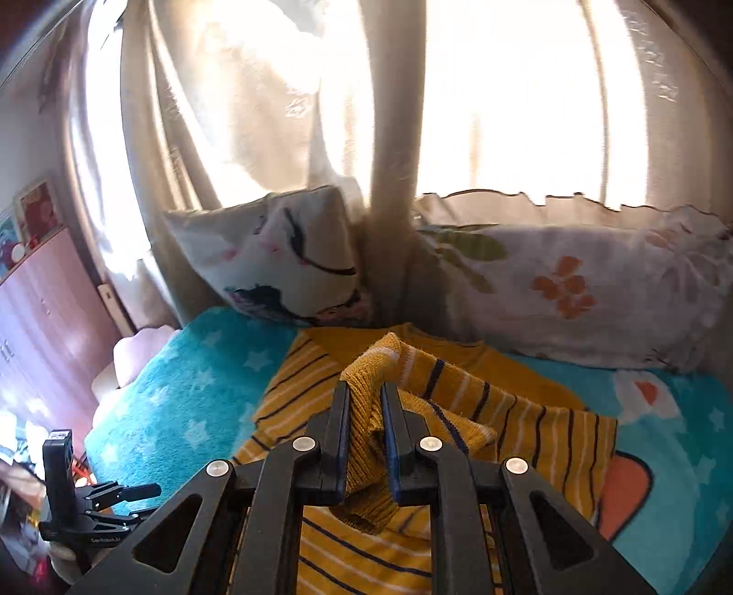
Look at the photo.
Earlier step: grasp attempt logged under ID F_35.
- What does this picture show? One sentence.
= A robot gripper working with a piece of striped clothing on a bed by a bright, curtained window.
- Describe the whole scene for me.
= A black two-jaw gripper is over a bed, with a mustard striped sweater between its jaws. The bed has a turquoise cover with stars and two patterned pillows at the back. Bright light comes through beige curtains behind it, and there is a pinkish cabinet on the left.
- What's the distance to the curtains at (284, 115) from the camera position, in centimetres?
= 38.4
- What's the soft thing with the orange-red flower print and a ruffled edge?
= It's a pillow.
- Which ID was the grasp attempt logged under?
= F_35
